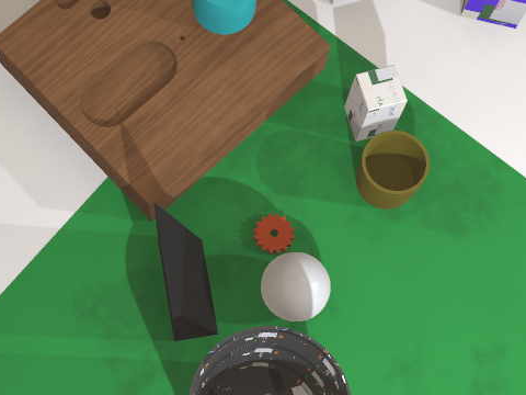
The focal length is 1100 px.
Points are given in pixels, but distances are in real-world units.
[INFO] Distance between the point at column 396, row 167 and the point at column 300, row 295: 15.9 centimetres
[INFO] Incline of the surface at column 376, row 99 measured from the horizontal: 0°
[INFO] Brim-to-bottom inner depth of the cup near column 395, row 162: 4.3 centimetres
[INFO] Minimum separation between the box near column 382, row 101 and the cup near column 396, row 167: 1.3 centimetres
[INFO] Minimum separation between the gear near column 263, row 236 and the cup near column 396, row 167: 6.6 centimetres
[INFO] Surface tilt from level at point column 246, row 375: 0°
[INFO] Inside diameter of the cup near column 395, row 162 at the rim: 5.0 centimetres
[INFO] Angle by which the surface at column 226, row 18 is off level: 90°
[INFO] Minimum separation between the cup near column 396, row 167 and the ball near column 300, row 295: 7.5 centimetres
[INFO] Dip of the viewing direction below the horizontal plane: 72°
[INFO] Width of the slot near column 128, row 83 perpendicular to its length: 4.6 centimetres
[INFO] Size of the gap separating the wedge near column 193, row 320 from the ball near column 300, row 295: 4.4 centimetres
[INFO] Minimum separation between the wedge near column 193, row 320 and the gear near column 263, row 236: 4.4 centimetres
